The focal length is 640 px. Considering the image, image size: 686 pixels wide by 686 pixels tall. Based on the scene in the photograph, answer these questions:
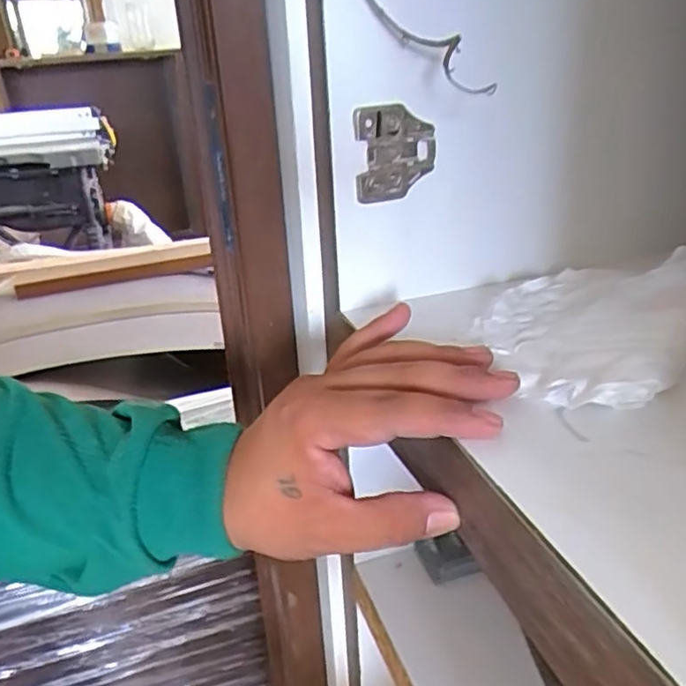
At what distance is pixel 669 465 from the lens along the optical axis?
25.6cm

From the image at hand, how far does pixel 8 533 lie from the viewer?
0.314m

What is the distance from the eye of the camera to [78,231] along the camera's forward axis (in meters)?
1.944

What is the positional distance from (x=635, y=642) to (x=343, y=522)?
0.425 feet

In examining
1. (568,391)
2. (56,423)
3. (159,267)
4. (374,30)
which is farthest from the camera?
(159,267)

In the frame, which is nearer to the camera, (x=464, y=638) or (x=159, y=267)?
(x=464, y=638)

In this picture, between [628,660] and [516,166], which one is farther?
[516,166]

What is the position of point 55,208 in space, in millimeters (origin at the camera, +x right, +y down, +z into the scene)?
(-849, -396, 1883)

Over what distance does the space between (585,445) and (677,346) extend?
3.05 inches

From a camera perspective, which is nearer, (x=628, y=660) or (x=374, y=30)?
(x=628, y=660)

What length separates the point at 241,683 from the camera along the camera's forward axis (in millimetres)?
796

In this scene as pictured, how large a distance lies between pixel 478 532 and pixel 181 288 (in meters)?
0.899

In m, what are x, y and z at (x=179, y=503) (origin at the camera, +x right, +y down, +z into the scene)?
(-0.080, 0.078, 0.310)

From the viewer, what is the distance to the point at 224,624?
74.4 centimetres

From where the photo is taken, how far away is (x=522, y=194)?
0.406 metres

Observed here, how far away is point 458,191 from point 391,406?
182mm

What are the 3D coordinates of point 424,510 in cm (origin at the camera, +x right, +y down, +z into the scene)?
(3.6, 7.4, 28.6)

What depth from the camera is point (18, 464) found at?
0.312 meters

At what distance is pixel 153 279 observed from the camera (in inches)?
43.41

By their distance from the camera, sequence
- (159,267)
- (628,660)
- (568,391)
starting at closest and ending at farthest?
1. (628,660)
2. (568,391)
3. (159,267)

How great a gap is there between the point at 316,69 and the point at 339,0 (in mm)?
68

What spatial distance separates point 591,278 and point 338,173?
17.4 cm

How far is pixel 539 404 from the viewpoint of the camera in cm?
30.1
